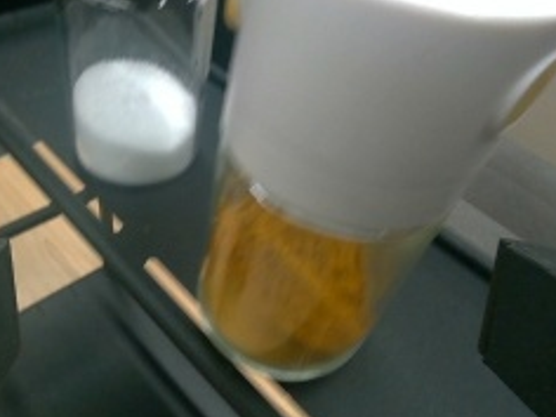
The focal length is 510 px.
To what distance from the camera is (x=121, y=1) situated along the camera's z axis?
20.0cm

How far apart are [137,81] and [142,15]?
0.03 metres

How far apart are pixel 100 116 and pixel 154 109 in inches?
1.02

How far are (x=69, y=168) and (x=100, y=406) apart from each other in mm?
256

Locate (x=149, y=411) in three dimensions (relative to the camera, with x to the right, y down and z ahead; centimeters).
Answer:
(-11.1, 17.6, 42.7)

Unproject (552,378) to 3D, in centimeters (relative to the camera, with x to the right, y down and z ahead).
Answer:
(4.1, 2.6, 8.2)

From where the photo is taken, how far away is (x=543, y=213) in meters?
1.75

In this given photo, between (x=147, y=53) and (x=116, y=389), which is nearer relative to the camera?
(x=147, y=53)

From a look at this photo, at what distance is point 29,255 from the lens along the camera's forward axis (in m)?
0.52

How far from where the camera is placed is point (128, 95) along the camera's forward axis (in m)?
0.23

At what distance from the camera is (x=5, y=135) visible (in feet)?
0.82

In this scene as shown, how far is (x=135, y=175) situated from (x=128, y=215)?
0.075ft

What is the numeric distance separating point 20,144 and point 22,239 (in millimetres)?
327

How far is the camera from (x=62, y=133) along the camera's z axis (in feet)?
0.89

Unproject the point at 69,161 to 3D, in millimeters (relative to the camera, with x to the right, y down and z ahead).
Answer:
(-110, -25, 258)

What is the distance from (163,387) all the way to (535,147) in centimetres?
138.4

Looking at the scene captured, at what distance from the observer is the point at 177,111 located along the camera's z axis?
24.4 centimetres

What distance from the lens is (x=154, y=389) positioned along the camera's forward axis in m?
0.44

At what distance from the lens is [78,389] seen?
1.391 ft
